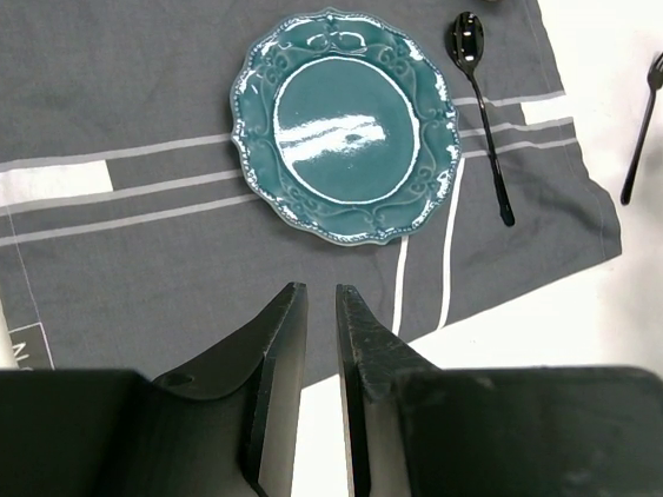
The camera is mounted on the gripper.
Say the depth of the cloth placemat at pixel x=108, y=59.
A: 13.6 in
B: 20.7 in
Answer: A
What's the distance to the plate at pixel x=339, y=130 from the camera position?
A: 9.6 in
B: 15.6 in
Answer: B
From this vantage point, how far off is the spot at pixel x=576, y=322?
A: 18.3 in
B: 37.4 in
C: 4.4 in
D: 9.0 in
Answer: A
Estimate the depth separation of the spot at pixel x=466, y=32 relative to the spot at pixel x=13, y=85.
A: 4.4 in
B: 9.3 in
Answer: A
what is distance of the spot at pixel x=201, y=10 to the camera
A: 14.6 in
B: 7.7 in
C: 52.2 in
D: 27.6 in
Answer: A
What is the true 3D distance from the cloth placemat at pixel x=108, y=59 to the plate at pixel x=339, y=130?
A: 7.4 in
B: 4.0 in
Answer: A
